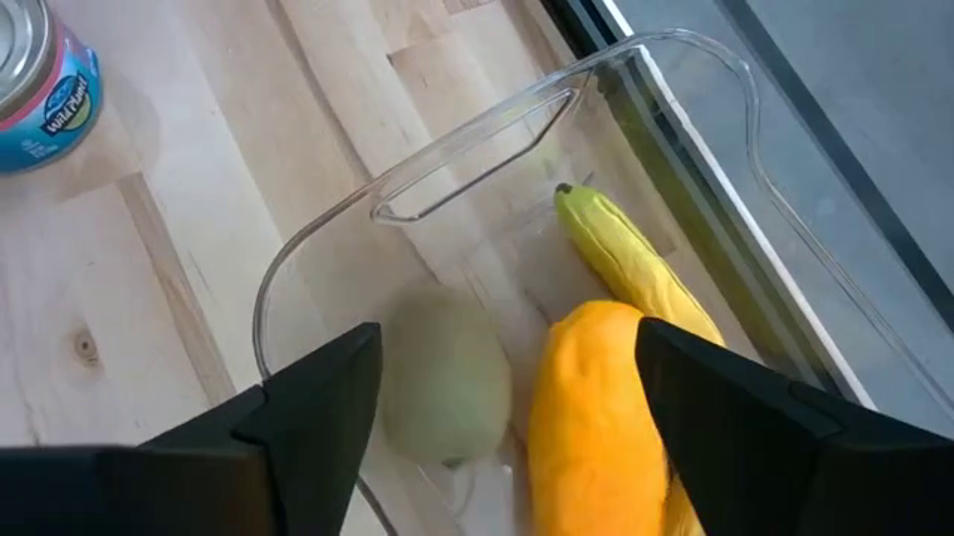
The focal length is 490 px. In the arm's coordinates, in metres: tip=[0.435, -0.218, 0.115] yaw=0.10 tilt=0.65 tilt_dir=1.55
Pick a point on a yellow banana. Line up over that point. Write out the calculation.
Yellow banana: pixel (626, 253)
Where the gripper would land: (474, 376)
Error right in the image ≈ 0.063 m
Error up in the image ≈ 0.050 m
Image right, in the arm's axes = (cos(yaw), sin(yaw)) = (cos(0.10), sin(0.10)) = (0.995, 0.100)
Image up, in the arm's axes = (-sin(yaw), cos(yaw)) = (-0.100, 0.995)
Move = error right · image right + error up · image up = 0.063 · (0.995, 0.100) + 0.050 · (-0.100, 0.995) = (0.058, 0.056) m
Target = tip + move = (0.435, -0.218) + (0.058, 0.056) = (0.493, -0.162) m
Length of the move = √(0.058² + 0.056²) = 0.081 m
Lined up to begin with (within 0.02 m)? 0.081 ≥ 0.02, so no
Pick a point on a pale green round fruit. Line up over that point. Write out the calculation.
Pale green round fruit: pixel (449, 390)
Where the gripper would land: (474, 376)
Error right in the image ≈ -0.011 m
Error up in the image ≈ -0.006 m
Image right, in the arm's axes = (cos(yaw), sin(yaw)) = (cos(0.10), sin(0.10)) = (0.995, 0.100)
Image up, in the arm's axes = (-sin(yaw), cos(yaw)) = (-0.100, 0.995)
Move = error right · image right + error up · image up = -0.011 · (0.995, 0.100) + (-0.006) · (-0.100, 0.995) = (-0.010, -0.007) m
Target = tip + move = (0.435, -0.218) + (-0.010, -0.007) = (0.425, -0.225) m
Length of the move = √((-0.010)² + (-0.007)²) = 0.012 m
Lined up to begin with (within 0.02 m)? 0.012 < 0.02, so yes
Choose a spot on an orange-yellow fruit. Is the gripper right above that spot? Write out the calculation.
Orange-yellow fruit: pixel (596, 402)
Where the gripper would land: (474, 376)
Error right in the image ≈ 0.041 m
Error up in the image ≈ -0.011 m
Image right, in the arm's axes = (cos(yaw), sin(yaw)) = (cos(0.10), sin(0.10)) = (0.995, 0.100)
Image up, in the arm's axes = (-sin(yaw), cos(yaw)) = (-0.100, 0.995)
Move = error right · image right + error up · image up = 0.041 · (0.995, 0.100) + (-0.011) · (-0.100, 0.995) = (0.042, -0.007) m
Target = tip + move = (0.435, -0.218) + (0.042, -0.007) = (0.477, -0.225) m
Length of the move = √(0.042² + (-0.007)²) = 0.043 m
Lined up (within 0.02 m)? 0.043 ≥ 0.02, so no
